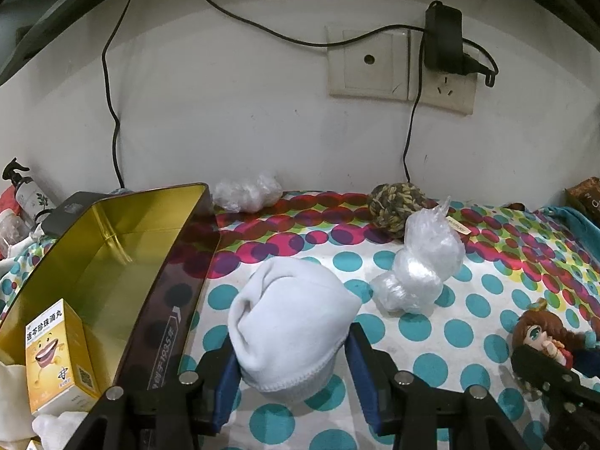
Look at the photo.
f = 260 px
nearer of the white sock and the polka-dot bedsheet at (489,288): the white sock
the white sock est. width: 5 centimetres
